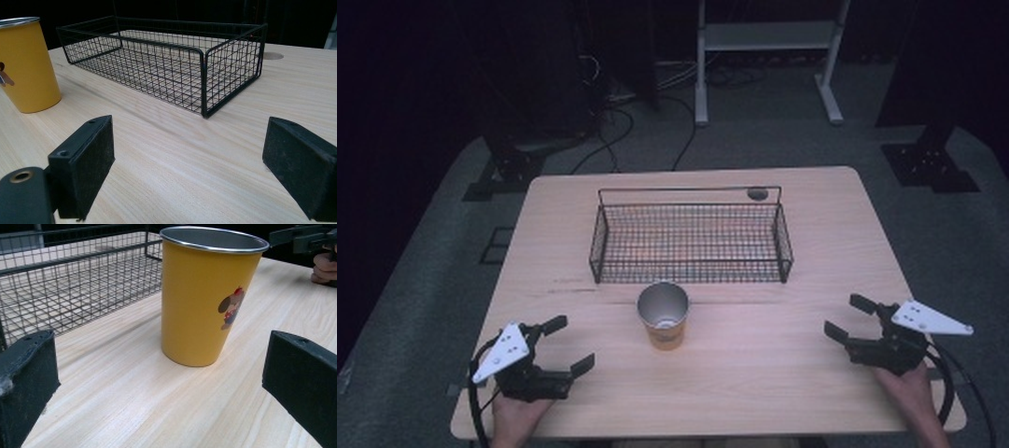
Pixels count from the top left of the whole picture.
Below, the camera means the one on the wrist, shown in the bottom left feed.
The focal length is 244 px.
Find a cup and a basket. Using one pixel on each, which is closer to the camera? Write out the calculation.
Cup: pixel (206, 296), depth: about 18.2 cm
Basket: pixel (40, 279), depth: about 38.9 cm
Compare the depths: 18.2 < 38.9
Closer to the camera: cup
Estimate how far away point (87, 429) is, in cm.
16.7
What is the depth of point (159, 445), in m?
0.160
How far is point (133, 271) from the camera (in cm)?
44.4
